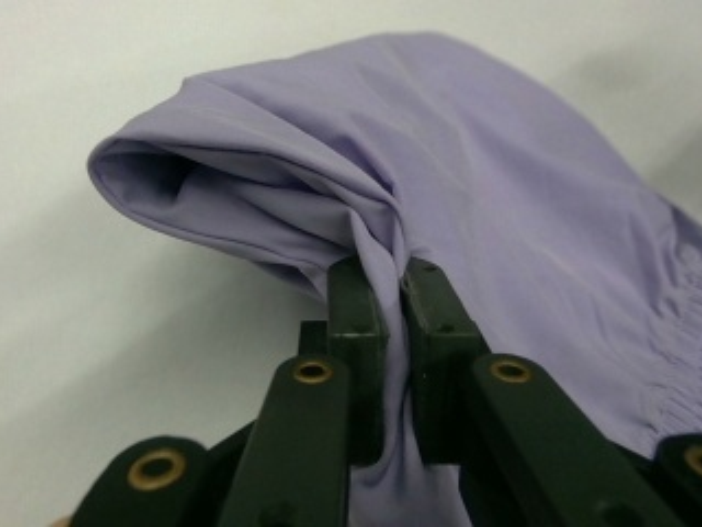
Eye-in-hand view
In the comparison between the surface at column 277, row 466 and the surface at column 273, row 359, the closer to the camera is the surface at column 277, row 466.
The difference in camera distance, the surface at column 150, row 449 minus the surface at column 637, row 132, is -0.18 m.
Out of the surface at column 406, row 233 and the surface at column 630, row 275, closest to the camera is the surface at column 406, row 233.
